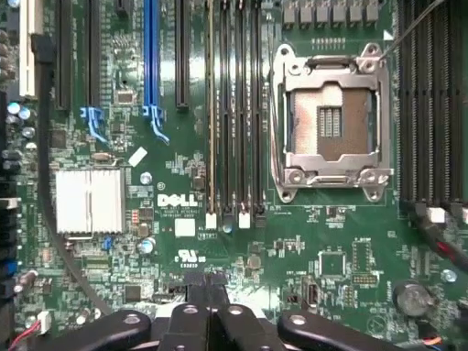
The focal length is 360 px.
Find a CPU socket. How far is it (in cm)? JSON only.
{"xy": [329, 109], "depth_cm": 23.3}
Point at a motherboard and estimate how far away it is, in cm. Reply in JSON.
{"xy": [242, 131], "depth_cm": 23.7}
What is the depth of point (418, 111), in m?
0.228
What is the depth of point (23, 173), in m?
0.251
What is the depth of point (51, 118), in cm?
25.0
